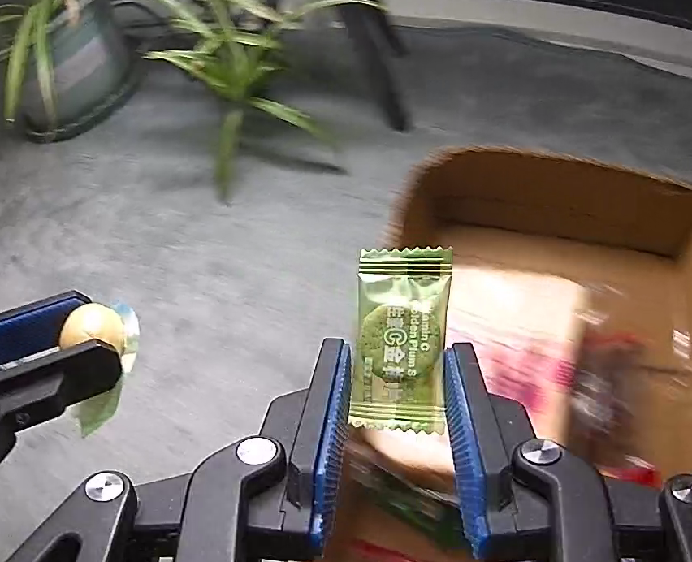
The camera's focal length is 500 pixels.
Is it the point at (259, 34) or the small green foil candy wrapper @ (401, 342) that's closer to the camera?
small green foil candy wrapper @ (401, 342)
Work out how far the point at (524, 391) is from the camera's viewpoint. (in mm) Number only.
193
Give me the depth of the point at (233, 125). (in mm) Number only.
326
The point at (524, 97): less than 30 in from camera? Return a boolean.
True
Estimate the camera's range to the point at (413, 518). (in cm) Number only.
21.2
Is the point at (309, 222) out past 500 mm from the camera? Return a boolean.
False
